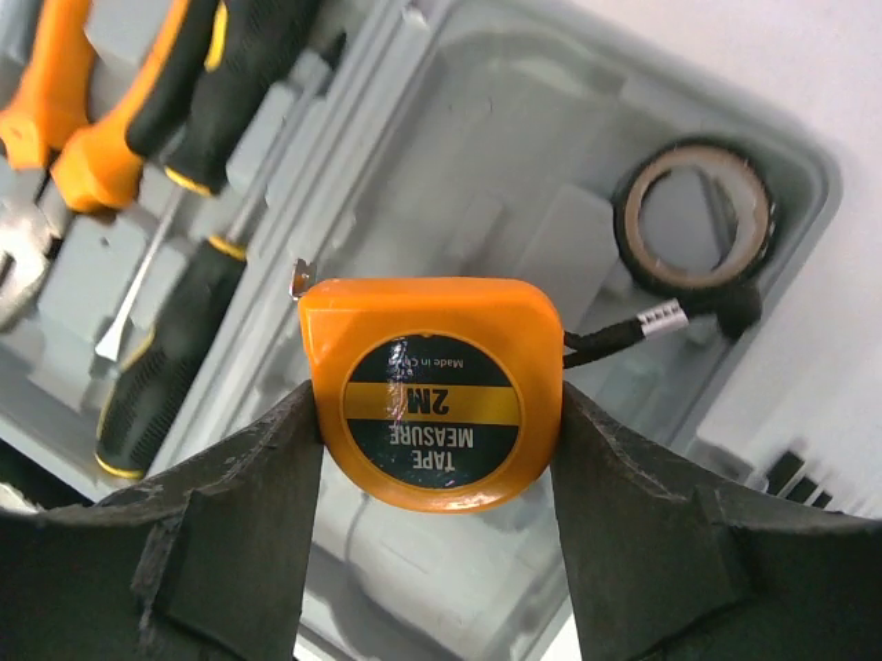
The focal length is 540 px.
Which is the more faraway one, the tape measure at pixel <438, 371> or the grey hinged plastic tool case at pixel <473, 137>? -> the grey hinged plastic tool case
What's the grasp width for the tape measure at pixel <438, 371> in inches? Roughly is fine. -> ~2 in
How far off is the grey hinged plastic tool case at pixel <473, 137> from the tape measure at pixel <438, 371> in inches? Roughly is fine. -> ~3 in
